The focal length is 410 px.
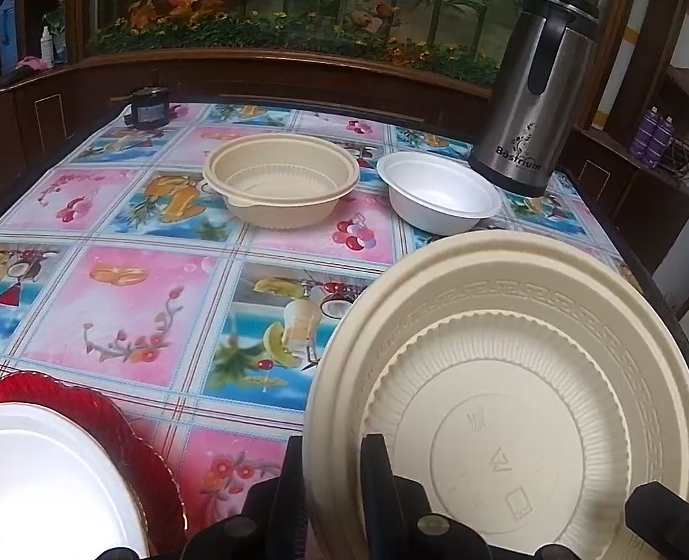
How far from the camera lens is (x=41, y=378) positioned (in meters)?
0.163

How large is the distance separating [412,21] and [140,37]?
35.21 inches

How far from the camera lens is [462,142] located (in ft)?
2.144

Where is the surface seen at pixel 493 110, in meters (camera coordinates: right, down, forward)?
(0.209, -0.247, 0.519)

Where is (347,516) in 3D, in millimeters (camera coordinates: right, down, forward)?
(1, 59, 90)

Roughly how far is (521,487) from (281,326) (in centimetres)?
19.4

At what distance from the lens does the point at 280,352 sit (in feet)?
0.867

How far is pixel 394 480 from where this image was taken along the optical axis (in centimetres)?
8.8

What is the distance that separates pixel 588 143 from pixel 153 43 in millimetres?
1526

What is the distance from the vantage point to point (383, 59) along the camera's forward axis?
1193 millimetres

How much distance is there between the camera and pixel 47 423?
13.7 cm

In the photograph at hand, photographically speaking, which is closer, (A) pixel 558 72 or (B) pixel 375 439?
(B) pixel 375 439

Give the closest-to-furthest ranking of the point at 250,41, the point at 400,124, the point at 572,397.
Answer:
the point at 572,397 < the point at 400,124 < the point at 250,41

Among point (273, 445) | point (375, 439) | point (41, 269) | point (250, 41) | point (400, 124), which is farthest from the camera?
point (250, 41)

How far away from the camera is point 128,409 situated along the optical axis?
0.211 metres

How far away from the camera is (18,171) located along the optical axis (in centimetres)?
115.0

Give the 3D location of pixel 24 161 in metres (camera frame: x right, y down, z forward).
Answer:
(-1.173, -0.498, 1.132)

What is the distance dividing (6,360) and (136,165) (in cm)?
29.6

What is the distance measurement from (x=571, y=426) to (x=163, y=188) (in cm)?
41.7

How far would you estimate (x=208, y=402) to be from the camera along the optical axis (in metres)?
0.226

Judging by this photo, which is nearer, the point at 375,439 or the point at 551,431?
the point at 375,439

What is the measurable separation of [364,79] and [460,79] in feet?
1.065

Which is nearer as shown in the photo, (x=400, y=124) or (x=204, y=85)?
(x=400, y=124)
